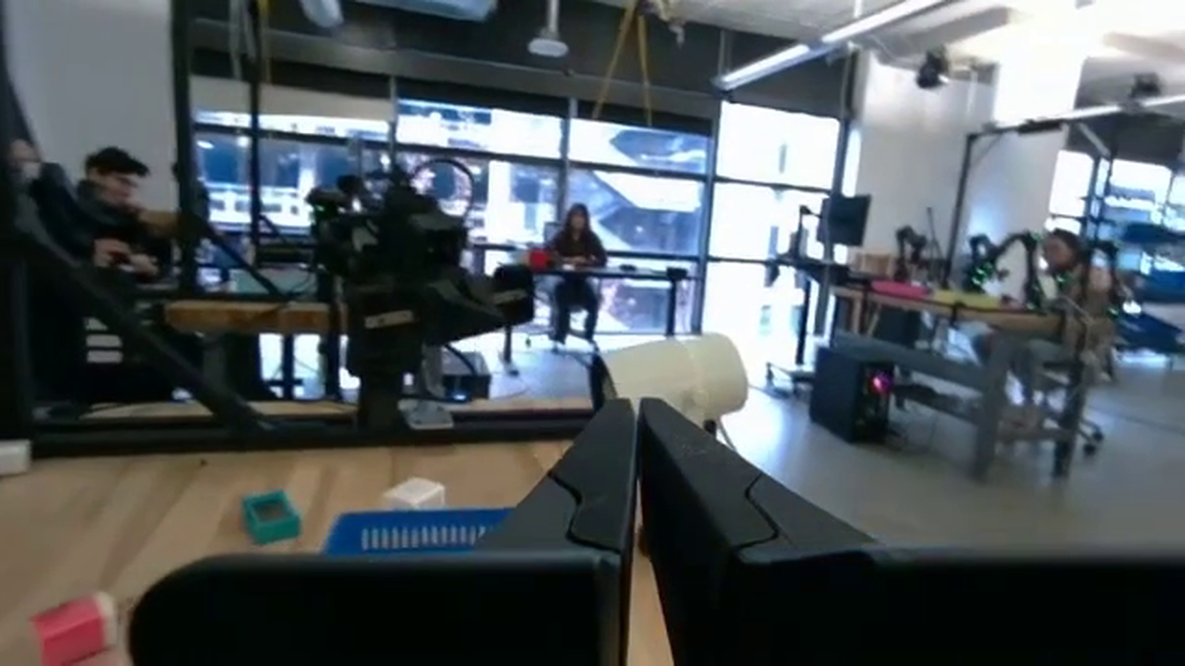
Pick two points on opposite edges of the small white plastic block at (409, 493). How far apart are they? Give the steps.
Real size ≈ 5.3 cm
Edges: (384, 493), (445, 493)
Size in pixels = 445 − 384 = 61 px
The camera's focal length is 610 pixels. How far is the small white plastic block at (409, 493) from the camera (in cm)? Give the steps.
Distance from the camera = focal length × real size ÷ size in pixels = 610 × 5.3 ÷ 61 = 53.0 cm
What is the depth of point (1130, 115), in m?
3.658
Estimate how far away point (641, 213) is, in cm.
447.5
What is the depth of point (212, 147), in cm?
342.0
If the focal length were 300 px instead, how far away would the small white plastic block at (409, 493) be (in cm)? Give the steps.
Distance from the camera = focal length × real size ÷ size in pixels = 300 × 5.3 ÷ 61 = 26.1 cm
